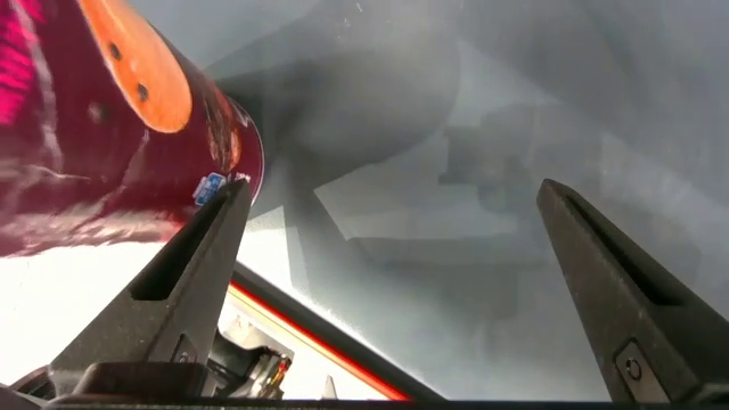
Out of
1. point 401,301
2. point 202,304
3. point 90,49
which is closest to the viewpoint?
point 90,49

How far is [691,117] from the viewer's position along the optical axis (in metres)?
0.165

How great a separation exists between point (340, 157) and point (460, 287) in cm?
7.4

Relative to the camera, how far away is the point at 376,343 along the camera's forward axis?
0.505ft

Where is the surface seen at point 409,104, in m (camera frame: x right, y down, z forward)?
(0.020, -0.044, 0.162)

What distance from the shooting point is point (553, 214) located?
11.6cm

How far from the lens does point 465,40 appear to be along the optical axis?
16.5 cm

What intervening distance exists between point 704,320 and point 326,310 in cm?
11.8

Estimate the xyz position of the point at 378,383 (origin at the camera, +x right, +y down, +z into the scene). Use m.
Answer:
(0.007, 0.073, 0.156)

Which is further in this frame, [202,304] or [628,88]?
[628,88]

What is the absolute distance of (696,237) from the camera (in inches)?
6.33

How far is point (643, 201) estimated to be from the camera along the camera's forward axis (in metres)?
0.161

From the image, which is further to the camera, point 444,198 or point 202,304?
point 444,198

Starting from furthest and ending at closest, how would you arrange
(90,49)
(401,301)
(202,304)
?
(401,301) → (202,304) → (90,49)

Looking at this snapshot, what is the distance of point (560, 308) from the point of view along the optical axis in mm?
156

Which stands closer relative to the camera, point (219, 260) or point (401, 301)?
point (219, 260)

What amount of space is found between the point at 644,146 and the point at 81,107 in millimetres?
199

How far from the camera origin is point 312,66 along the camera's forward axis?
0.163 metres

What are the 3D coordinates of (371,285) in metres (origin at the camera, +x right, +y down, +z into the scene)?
(0.004, 0.032, 0.155)

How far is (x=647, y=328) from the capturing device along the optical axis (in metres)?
0.074
